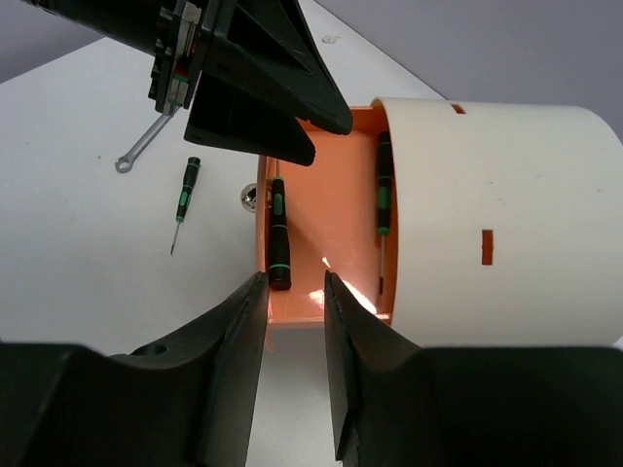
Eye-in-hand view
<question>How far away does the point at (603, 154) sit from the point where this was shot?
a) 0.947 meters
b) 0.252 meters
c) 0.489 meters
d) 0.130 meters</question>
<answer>b) 0.252 meters</answer>
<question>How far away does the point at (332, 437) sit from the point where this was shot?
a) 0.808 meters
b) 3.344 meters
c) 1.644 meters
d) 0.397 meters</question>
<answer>d) 0.397 meters</answer>
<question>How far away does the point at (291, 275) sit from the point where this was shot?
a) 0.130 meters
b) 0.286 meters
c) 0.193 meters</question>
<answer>b) 0.286 meters</answer>
